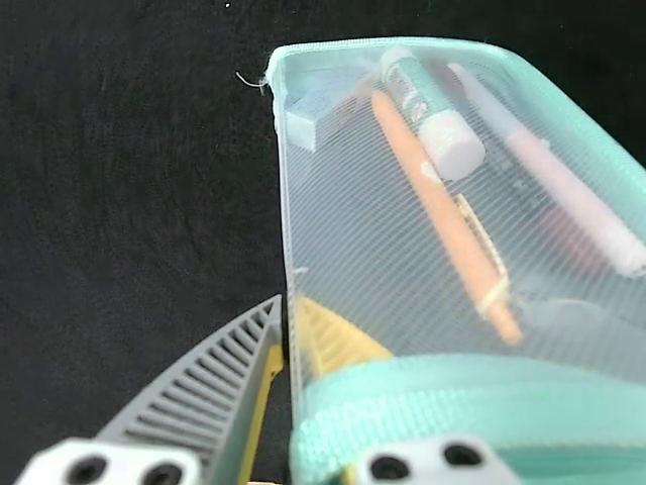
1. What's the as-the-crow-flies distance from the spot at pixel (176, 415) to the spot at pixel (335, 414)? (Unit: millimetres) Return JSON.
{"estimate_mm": 31}
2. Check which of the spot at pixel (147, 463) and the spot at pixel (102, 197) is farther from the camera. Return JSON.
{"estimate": "spot at pixel (102, 197)"}
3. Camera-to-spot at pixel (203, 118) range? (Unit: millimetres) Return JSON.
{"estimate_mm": 257}
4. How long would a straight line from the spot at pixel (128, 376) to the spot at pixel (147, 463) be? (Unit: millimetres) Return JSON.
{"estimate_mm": 224}
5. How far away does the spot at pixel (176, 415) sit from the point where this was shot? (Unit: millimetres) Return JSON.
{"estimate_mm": 89}
